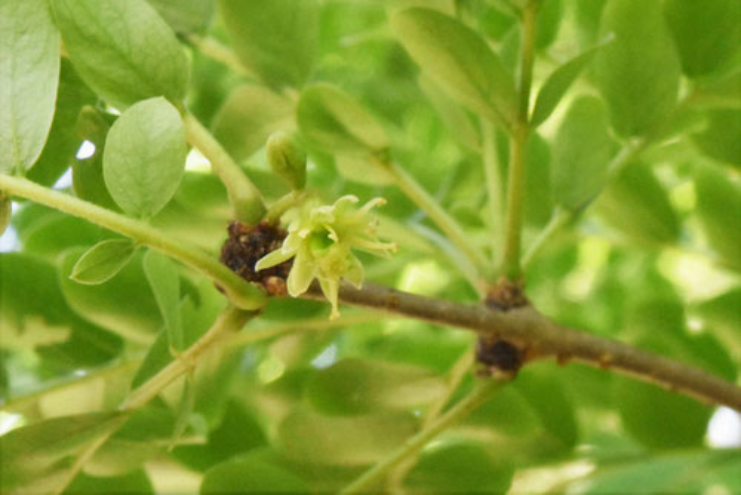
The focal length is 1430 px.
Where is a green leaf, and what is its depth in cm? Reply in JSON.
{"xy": [652, 400], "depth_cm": 14.6}
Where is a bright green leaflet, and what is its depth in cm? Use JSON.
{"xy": [458, 62], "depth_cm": 11.4}
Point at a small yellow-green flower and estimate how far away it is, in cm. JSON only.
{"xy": [328, 245], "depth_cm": 10.1}
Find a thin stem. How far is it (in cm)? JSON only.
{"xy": [303, 328], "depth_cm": 13.9}
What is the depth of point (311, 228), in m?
0.101
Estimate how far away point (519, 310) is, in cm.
12.5
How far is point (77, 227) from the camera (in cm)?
13.4
